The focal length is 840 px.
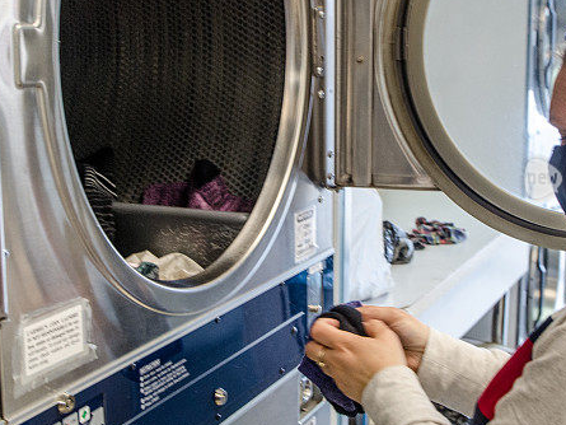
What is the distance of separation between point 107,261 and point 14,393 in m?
0.20

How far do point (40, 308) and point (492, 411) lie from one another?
64 cm

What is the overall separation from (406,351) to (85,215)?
70 centimetres

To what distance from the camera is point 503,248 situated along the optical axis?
322 centimetres

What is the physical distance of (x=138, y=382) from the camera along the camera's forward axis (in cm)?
120

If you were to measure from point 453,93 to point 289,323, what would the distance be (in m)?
0.54

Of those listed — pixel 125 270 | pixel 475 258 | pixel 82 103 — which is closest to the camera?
pixel 125 270

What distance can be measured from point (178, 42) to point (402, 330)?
72 centimetres

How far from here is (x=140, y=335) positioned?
119 centimetres

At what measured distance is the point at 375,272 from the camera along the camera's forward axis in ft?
7.23

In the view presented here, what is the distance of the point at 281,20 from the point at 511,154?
49 centimetres

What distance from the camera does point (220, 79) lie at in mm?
1678

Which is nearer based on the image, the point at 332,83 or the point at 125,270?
the point at 125,270

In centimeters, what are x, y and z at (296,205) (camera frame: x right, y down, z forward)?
(3, -1, 160)

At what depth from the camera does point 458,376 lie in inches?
57.2

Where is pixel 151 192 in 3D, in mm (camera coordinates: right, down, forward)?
(-263, -40, 1692)

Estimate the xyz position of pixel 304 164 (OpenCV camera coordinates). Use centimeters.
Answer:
(4, -9, 164)

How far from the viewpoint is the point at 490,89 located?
5.12 ft

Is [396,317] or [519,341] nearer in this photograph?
[396,317]

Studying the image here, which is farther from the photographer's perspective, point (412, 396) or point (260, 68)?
point (260, 68)

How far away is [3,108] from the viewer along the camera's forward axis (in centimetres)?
91

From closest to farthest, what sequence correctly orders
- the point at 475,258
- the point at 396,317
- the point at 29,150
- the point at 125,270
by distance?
1. the point at 29,150
2. the point at 125,270
3. the point at 396,317
4. the point at 475,258

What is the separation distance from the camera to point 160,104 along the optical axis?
1.73m
